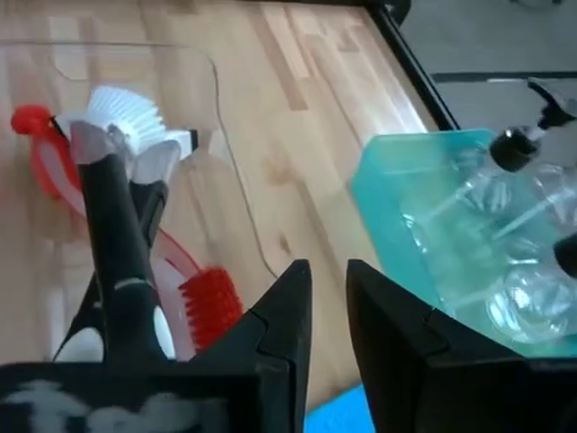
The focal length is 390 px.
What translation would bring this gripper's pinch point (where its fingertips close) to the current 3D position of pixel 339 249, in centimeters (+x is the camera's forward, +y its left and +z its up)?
(28.6, -3.8, -1.6)

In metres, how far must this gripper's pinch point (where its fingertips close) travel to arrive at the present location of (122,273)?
0.13

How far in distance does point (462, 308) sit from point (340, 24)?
1.422 ft

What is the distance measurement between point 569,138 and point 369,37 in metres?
2.09

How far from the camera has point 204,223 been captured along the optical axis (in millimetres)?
366

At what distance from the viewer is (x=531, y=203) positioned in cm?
35.4

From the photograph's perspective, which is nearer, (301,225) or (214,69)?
(301,225)

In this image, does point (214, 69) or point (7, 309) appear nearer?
point (7, 309)

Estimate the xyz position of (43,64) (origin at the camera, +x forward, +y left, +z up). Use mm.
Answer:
(399, 248, 154)

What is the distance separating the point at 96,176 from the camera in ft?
0.82

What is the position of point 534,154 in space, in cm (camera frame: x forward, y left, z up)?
(28.2, -18.2, 4.6)

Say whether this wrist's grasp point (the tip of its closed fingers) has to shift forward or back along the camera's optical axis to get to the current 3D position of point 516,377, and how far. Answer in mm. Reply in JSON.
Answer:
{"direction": "back", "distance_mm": 72}

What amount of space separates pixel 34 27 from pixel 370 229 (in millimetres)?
416

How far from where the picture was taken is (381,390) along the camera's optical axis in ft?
0.26

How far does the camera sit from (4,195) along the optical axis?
32.8 centimetres

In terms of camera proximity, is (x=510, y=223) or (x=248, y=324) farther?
(x=510, y=223)

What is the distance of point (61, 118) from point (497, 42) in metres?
2.74

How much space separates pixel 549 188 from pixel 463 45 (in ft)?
7.52

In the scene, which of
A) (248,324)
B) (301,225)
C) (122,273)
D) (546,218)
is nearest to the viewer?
(248,324)

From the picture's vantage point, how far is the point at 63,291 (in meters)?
0.31

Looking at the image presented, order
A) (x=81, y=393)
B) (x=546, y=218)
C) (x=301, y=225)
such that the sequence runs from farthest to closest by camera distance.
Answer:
(x=301, y=225)
(x=546, y=218)
(x=81, y=393)

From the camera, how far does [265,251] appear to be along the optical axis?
14.57 inches

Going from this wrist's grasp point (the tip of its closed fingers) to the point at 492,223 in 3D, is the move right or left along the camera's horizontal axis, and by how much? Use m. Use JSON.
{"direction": "right", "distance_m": 0.163}

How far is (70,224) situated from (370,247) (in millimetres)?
280

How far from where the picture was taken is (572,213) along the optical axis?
0.30 meters

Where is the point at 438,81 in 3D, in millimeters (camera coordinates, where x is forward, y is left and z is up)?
(2011, -785, 709)

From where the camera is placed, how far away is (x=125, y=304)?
187 millimetres
